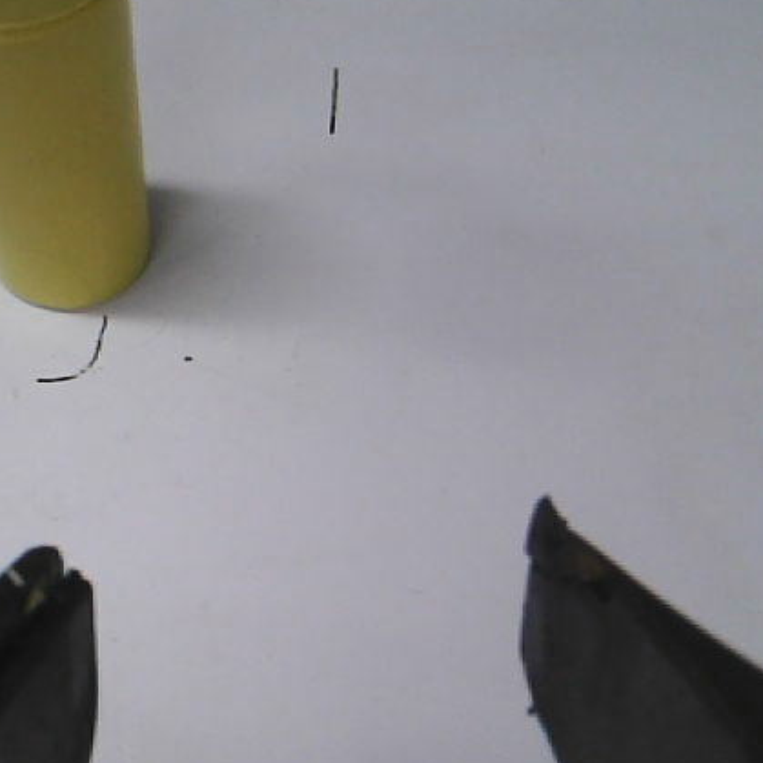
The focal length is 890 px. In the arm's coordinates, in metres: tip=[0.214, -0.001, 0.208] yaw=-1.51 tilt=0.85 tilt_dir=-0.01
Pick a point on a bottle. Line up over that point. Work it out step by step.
Bottle: pixel (13, 30)
Where the gripper would land: (266, 743)
Gap right in the image ≈ -0.065 m
Gap up in the image ≈ 0.149 m
Image right, in the arm's axes = (cos(yaw), sin(yaw)) = (cos(-1.51), sin(-1.51)) = (0.061, -0.998)
Image up, in the arm's axes = (-sin(yaw), cos(yaw)) = (0.998, 0.061)
Move = gap right · image right + gap up · image up = -0.065 · (0.061, -0.998) + 0.149 · (0.998, 0.061) = (0.145, 0.074) m
Goal = tip + move = (0.214, -0.001) + (0.145, 0.074) = (0.359, 0.073) m
Distance to move = √(0.145² + 0.074²) = 0.163 m
Lined up to begin with (within 0.02 m)? 0.163 ≥ 0.02, so no
